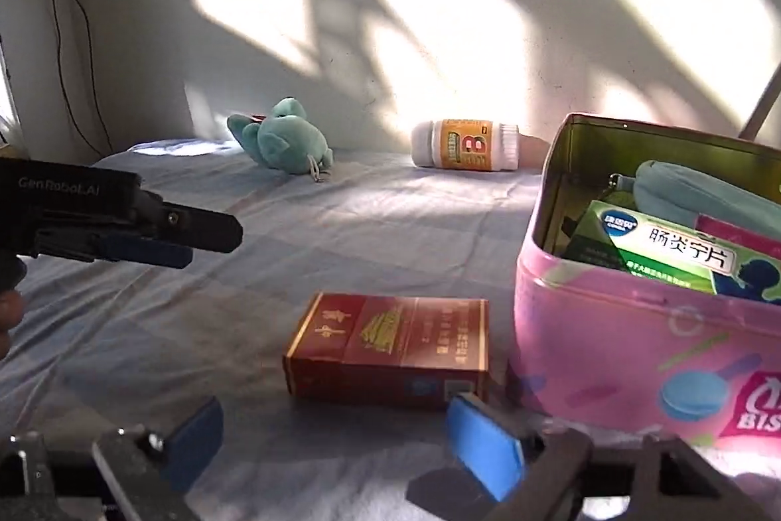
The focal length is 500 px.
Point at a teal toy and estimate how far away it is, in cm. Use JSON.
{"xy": [287, 143], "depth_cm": 45.5}
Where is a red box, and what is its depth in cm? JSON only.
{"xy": [405, 352], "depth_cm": 19.7}
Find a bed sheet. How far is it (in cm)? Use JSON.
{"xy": [114, 343], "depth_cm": 27.4}
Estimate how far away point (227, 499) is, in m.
0.179
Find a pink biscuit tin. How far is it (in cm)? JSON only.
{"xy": [612, 349], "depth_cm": 16.3}
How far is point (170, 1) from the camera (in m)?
0.584
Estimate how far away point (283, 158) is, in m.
0.467
